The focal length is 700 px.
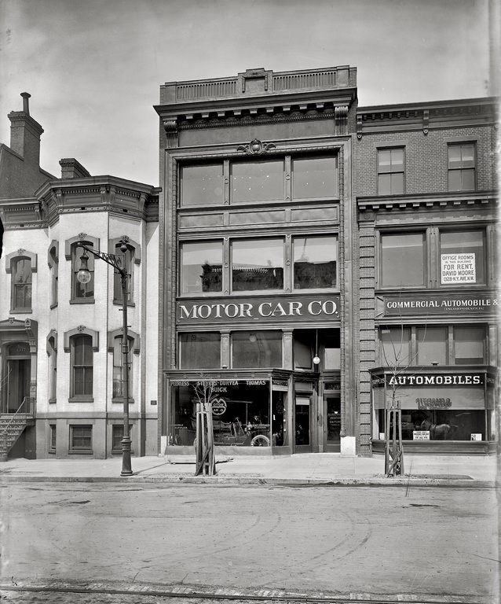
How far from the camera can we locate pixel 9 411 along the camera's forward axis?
29703mm

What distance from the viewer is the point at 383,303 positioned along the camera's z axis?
87.2 ft

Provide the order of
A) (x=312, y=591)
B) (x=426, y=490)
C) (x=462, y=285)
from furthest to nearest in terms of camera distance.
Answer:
(x=462, y=285) → (x=426, y=490) → (x=312, y=591)

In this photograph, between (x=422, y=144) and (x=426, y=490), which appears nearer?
(x=426, y=490)

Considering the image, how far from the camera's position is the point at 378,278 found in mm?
26719

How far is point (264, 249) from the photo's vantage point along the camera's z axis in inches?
1108

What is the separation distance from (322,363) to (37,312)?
12.2 metres

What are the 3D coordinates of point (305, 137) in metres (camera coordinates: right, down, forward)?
(2.21, -6.57, 27.77)

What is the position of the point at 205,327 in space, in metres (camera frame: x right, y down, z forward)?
(-1.82, 1.03, 28.06)

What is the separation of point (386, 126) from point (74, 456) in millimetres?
17795

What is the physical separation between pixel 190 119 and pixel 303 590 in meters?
23.6

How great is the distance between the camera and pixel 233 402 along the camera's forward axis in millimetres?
26719

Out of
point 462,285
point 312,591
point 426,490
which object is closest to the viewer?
point 312,591

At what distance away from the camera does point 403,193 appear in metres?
26.8

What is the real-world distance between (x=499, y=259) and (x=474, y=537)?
22.0ft

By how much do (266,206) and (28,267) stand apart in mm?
10599

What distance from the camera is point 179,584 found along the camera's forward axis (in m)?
8.34

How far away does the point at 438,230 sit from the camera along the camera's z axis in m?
26.4

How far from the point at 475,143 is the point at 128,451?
17.2 meters

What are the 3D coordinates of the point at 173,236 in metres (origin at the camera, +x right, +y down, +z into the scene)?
(-3.18, -2.69, 28.56)

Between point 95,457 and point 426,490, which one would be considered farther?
point 95,457

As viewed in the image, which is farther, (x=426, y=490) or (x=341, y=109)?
(x=341, y=109)

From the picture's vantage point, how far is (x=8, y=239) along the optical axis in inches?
1137
